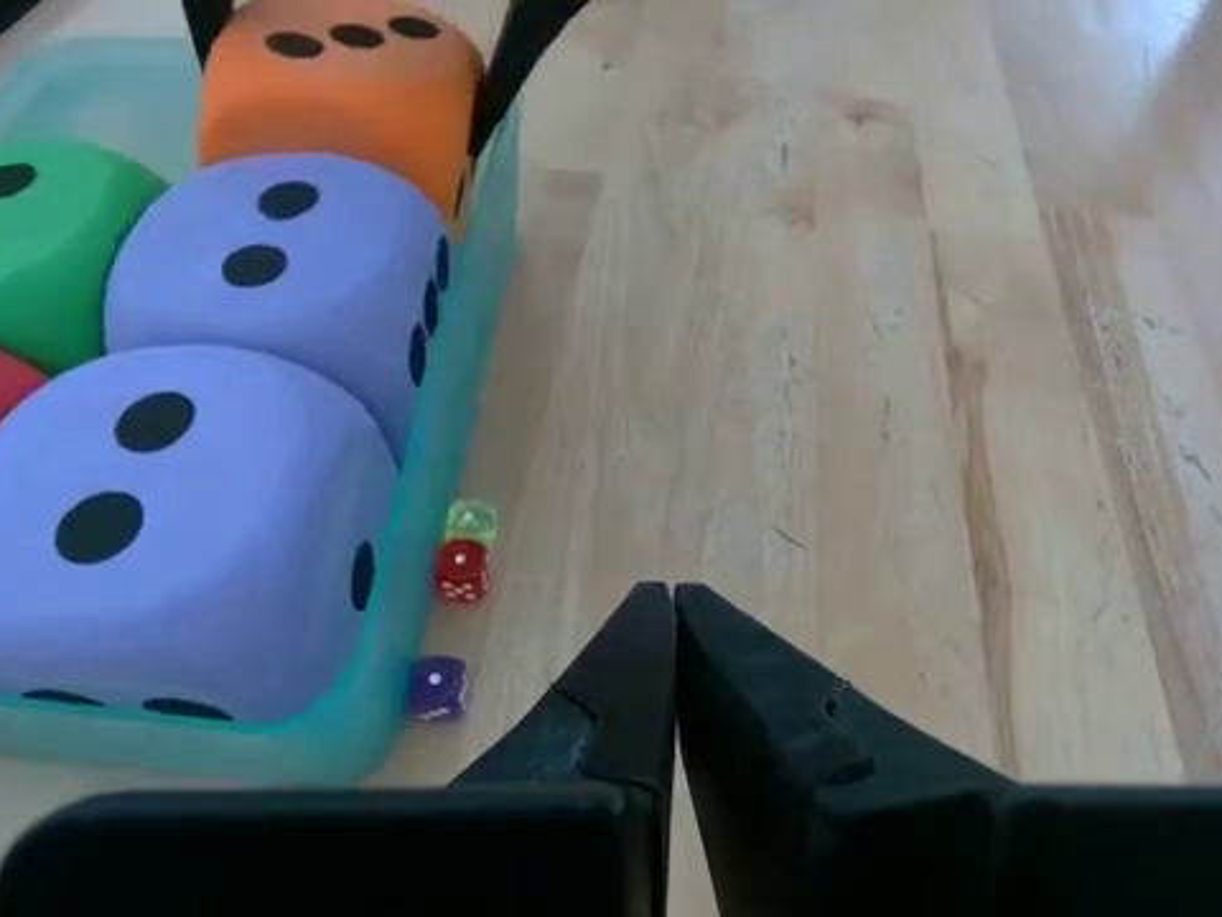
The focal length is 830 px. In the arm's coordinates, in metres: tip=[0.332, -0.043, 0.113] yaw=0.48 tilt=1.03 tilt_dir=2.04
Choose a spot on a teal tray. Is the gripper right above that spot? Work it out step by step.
Teal tray: pixel (352, 747)
Going straight down, the gripper lands at: (626, 843)
Gap right in the picture ≈ -0.060 m
Gap up in the picture ≈ 0.010 m
Picture right, in the arm's axes = (cos(yaw), sin(yaw)) = (cos(0.48), sin(0.48)) = (0.887, 0.462)
Picture up, in the arm's axes = (-sin(yaw), cos(yaw)) = (-0.462, 0.887)
Move = gap right · picture right + gap up · picture up = -0.060 · (0.887, 0.462) + 0.010 · (-0.462, 0.887) = (-0.058, -0.019) m
Target = tip + move = (0.332, -0.043) + (-0.058, -0.019) = (0.274, -0.062) m
Distance to move = √((-0.058)² + (-0.019)²) = 0.061 m
Lined up (within 0.02 m)? 0.061 ≥ 0.02, so no
